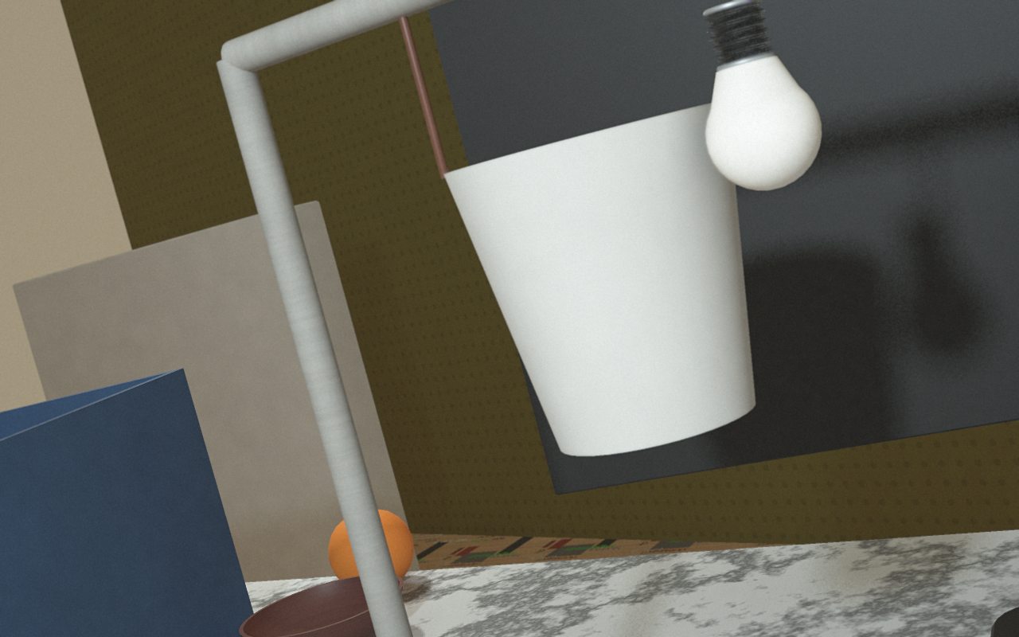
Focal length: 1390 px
1. What is the direct line distance between the bulb seen at (756, 105) and the cup seen at (618, 280)? (in m)
0.06 metres
2. What is the direct line distance between the spot at (470, 304) and the spot at (587, 546)? (in m)
0.81 metres
3. What is the direct line distance between the spot at (393, 425) and the spot at (305, 458)? (in m)
1.86 metres
4. What is the direct line distance between the spot at (31, 451) and the spot at (251, 584)? (in m)
0.43 metres
5. Along the viewing direction, how far away is the spot at (305, 458)? (in m)
2.87 metres
6. Let me know the depth of the cup seen at (618, 280). (in m)
0.40 metres
7. The spot at (251, 584) or the bulb seen at (756, 105), farther from camera?
The spot at (251, 584)
8. Okay, the spot at (192, 23) versus the spot at (470, 304): which one's closer to the camera?
The spot at (470, 304)
